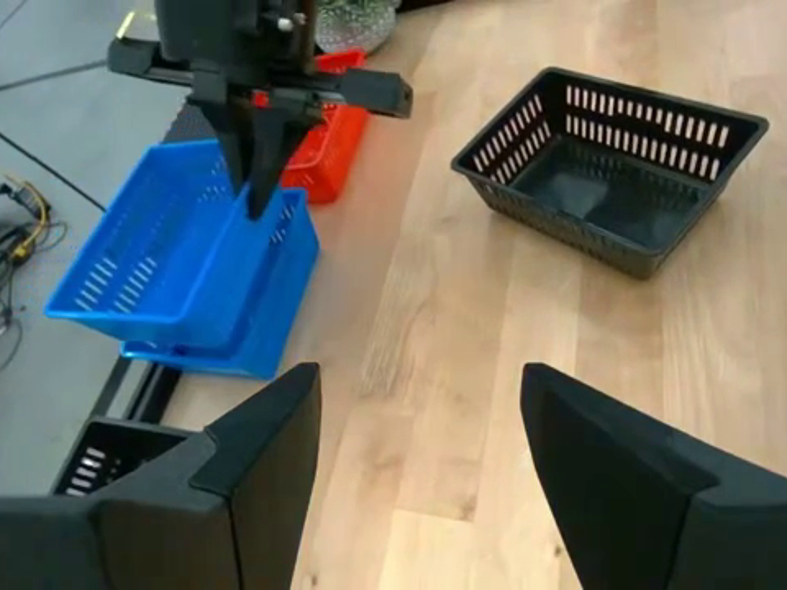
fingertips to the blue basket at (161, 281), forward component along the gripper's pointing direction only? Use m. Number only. 0.301
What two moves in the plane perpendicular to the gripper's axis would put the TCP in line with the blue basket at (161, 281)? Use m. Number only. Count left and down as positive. 0.182, 0.073
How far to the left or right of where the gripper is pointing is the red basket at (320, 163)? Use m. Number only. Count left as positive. 0.059
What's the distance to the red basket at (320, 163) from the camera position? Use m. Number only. 0.437
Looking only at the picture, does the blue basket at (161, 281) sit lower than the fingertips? no
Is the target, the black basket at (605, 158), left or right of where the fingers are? right
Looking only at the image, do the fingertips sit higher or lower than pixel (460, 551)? higher
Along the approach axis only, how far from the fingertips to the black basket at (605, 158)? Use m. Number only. 0.309
